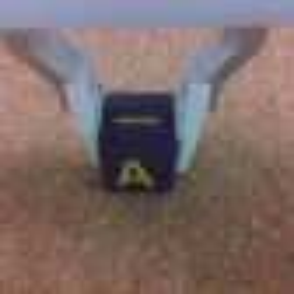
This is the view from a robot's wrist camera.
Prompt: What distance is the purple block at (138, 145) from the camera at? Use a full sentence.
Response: Looking through the camera, the purple block at (138, 145) is about 6.3 inches away.

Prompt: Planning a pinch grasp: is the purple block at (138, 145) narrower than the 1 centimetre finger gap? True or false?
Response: false

